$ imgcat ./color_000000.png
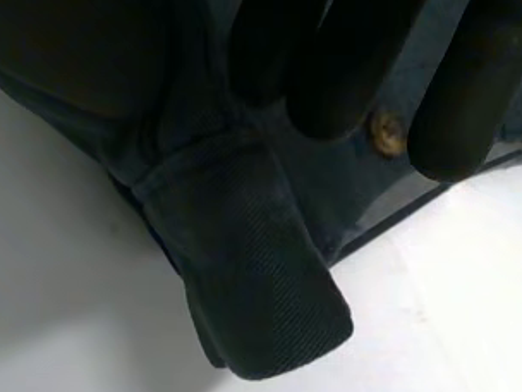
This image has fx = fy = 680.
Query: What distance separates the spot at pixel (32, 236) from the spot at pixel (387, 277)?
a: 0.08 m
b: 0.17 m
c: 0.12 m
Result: c
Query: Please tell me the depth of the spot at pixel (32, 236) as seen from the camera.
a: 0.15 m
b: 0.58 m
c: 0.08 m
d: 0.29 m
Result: a
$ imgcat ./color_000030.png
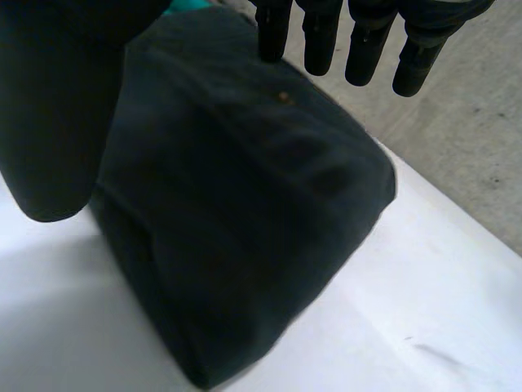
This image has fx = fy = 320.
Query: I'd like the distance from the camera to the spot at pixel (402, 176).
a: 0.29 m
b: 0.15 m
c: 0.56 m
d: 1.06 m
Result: c
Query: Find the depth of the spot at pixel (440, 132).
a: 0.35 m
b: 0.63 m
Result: b
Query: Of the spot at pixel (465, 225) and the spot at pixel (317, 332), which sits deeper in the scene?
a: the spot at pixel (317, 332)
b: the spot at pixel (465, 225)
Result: b
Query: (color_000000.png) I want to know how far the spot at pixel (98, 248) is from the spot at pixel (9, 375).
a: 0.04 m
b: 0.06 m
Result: a
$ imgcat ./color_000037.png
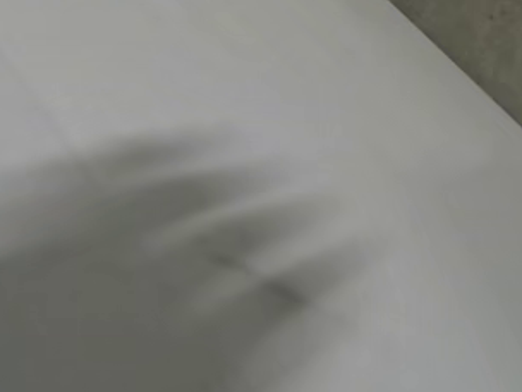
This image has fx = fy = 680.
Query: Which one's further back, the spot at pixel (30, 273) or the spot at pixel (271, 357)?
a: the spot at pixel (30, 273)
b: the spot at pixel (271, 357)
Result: b
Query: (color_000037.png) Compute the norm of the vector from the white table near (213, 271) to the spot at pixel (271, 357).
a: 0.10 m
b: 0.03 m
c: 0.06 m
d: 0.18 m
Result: b
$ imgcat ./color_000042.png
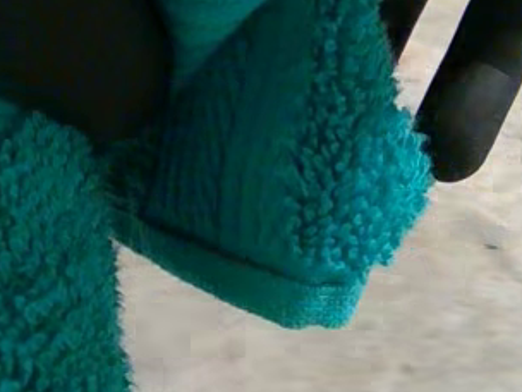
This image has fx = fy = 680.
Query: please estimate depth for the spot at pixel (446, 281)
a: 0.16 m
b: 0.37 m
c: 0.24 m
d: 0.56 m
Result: d
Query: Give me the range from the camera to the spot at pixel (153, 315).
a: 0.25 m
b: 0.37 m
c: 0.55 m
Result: c
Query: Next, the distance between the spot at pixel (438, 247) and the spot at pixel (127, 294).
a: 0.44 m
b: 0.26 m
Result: b
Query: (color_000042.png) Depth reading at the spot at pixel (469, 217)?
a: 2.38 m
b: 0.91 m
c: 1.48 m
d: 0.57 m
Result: d
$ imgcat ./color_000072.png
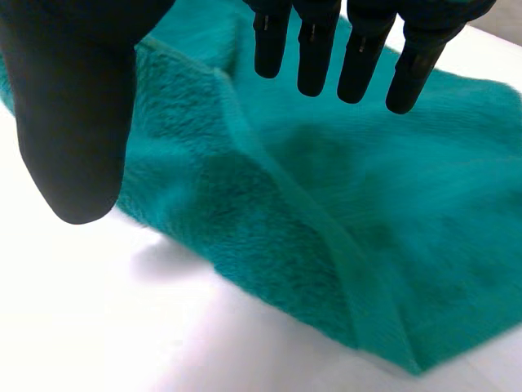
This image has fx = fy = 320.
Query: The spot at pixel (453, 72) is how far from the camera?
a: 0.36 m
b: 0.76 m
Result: a
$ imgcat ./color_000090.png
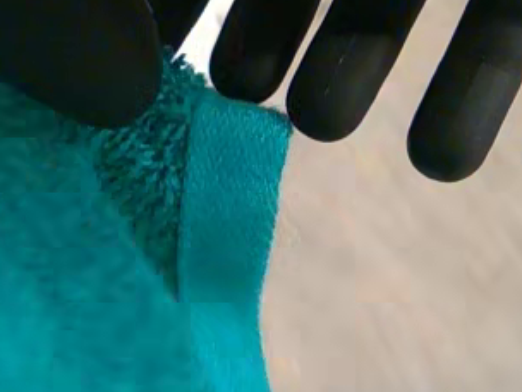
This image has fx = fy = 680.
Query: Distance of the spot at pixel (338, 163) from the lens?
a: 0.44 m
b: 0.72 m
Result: b
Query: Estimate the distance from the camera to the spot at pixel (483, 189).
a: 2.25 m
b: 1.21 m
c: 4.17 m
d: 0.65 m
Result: d
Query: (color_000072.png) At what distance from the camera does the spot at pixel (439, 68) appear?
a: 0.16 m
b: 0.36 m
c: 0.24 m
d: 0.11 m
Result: b
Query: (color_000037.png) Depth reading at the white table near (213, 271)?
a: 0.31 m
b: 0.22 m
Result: b
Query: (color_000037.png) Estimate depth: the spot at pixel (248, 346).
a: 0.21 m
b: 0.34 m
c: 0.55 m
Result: a
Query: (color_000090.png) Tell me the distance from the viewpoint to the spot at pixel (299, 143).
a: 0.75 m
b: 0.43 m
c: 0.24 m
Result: a
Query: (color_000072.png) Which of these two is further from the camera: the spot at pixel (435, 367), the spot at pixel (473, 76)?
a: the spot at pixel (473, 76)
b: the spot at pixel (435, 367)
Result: a
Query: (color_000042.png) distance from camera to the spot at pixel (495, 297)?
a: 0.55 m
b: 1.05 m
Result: a
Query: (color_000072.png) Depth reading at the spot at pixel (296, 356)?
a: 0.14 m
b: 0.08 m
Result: a
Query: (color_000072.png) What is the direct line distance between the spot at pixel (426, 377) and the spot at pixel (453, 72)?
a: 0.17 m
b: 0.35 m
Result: b
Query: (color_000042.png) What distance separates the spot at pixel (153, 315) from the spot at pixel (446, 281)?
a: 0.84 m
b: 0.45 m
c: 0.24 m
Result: c
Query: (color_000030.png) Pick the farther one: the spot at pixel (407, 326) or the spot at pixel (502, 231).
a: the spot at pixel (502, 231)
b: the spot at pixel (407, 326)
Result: a
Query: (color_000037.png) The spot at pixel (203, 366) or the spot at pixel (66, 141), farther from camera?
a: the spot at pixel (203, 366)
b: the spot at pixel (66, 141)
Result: b
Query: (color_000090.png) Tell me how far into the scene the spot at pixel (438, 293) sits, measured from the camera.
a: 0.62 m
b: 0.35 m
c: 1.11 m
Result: a
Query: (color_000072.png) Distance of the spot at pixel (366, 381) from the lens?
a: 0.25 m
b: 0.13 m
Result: b
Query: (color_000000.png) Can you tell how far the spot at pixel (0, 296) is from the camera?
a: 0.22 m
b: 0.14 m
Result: b
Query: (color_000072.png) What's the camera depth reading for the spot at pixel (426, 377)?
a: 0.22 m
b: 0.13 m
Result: b
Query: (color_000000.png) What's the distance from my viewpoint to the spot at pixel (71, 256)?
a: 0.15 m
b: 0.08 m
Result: a
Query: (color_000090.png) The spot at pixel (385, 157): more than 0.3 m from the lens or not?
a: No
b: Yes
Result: b
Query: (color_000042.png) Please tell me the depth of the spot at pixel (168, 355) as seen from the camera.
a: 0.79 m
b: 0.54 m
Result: b
